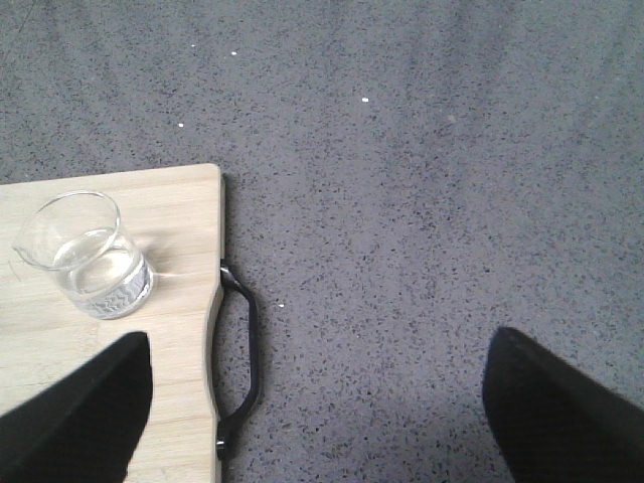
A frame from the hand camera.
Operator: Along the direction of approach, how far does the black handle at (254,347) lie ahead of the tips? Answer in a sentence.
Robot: Only counting the approach direction, the black handle at (254,347) is forward of the fingertip plane by 13.9 centimetres.
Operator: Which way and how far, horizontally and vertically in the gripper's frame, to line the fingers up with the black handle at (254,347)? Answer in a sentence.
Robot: To center the black handle at (254,347) on the tool axis, the gripper moves 3.9 centimetres left and 8.9 centimetres down.
